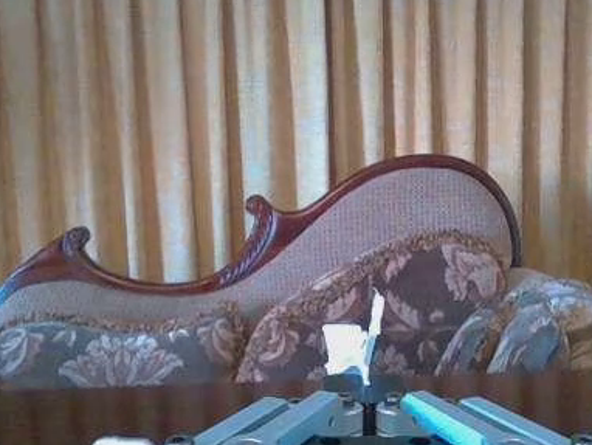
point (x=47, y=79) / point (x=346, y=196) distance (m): 1.30
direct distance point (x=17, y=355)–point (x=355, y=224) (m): 0.99
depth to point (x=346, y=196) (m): 1.87
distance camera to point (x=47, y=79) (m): 2.38
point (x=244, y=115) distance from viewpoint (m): 2.37
